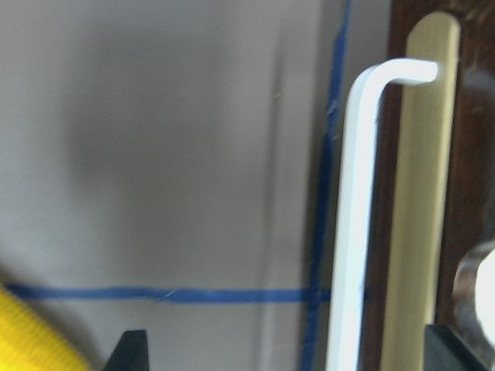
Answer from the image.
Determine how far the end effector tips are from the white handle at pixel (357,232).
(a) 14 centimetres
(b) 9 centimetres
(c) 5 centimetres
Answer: c
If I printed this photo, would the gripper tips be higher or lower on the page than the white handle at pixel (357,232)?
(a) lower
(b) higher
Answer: a
